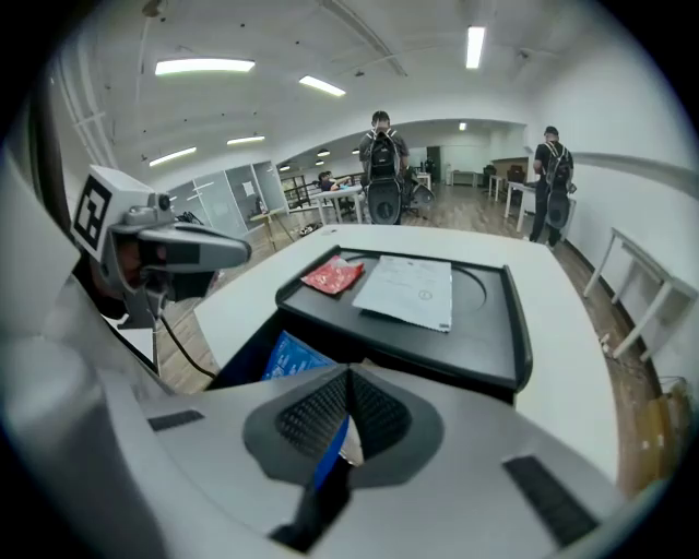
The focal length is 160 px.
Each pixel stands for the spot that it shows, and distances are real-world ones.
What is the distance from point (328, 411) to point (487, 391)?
0.109 metres

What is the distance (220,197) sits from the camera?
12.519 feet

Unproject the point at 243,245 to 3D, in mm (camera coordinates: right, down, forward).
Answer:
(-104, -37, 141)

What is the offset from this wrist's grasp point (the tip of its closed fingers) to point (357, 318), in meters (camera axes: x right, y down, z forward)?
(0.013, -0.022, 0.041)

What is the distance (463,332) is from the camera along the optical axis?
0.113m

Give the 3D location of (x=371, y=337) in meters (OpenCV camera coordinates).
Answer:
(0.017, 0.044, 0.129)

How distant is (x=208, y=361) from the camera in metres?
1.110

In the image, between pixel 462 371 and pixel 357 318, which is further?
pixel 357 318

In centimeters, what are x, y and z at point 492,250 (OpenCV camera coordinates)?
(33.3, -7.9, 31.8)

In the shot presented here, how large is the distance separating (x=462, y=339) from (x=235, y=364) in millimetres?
211

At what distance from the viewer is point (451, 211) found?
3.035 m

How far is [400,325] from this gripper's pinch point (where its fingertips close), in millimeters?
57

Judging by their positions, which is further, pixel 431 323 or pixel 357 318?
pixel 357 318

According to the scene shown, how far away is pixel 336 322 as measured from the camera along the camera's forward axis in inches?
5.82

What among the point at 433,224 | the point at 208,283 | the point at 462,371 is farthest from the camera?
the point at 433,224

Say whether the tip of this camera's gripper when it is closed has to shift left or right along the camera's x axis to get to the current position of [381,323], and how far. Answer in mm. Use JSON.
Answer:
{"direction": "right", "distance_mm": 33}

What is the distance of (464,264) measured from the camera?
0.178m

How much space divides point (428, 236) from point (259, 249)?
357.5 centimetres

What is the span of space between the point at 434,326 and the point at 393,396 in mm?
78

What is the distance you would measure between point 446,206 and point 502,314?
4.255 meters

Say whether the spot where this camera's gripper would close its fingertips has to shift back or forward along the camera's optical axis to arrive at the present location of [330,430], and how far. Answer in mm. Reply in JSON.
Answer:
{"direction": "back", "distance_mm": 28}

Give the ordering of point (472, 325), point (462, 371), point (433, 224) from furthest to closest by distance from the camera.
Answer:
point (433, 224)
point (472, 325)
point (462, 371)

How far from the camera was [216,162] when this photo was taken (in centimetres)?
337.3

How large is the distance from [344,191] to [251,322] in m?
2.534

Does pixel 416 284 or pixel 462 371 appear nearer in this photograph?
pixel 462 371

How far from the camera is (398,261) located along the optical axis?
0.194 metres

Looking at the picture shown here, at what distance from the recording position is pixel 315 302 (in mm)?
174
